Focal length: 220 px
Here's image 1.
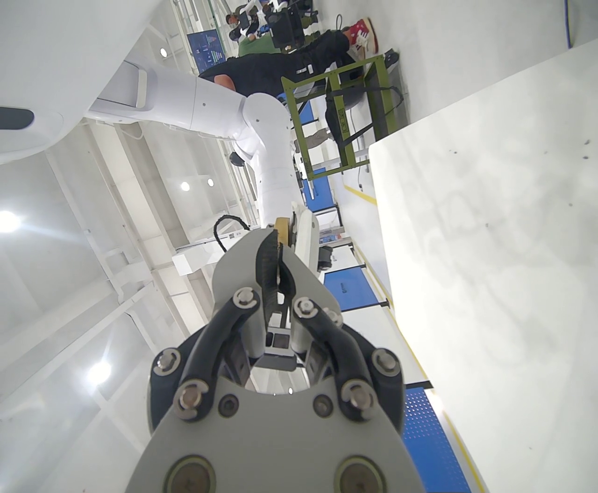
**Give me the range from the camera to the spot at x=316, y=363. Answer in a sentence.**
Relative to the camera, the spot at x=316, y=363 sits at a depth of 0.08 m.

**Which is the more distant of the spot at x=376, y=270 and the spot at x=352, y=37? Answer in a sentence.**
When the spot at x=376, y=270 and the spot at x=352, y=37 are compared by camera distance, the farther is the spot at x=376, y=270.

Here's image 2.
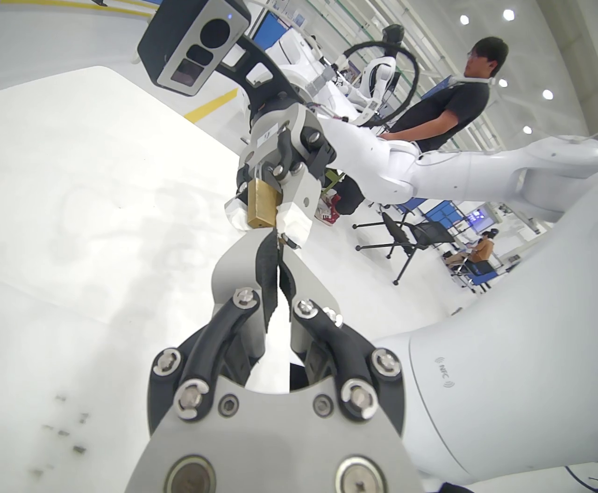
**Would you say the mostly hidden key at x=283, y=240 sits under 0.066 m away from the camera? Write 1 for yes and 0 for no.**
0

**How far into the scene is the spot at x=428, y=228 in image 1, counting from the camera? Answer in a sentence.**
Judging by eye, the spot at x=428, y=228 in image 1 is 0.39 m from the camera.

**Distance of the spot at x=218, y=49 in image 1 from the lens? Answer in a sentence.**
The spot at x=218, y=49 in image 1 has a depth from the camera of 4.33 m.

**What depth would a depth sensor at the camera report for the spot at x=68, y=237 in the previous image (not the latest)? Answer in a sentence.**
The spot at x=68, y=237 in the previous image (not the latest) has a depth from the camera of 2.54 m.

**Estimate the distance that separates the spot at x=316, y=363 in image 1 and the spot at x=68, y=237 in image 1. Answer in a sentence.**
A string stretched from the spot at x=316, y=363 in image 1 to the spot at x=68, y=237 in image 1 would measure 3.57 m.

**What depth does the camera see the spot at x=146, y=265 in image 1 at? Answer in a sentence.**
From the lens, the spot at x=146, y=265 in image 1 is about 3.50 m away.

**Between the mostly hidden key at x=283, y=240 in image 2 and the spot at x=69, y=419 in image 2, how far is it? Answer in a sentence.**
Measured point to point, the spot at x=69, y=419 in image 2 and the mostly hidden key at x=283, y=240 in image 2 are 0.24 m apart.

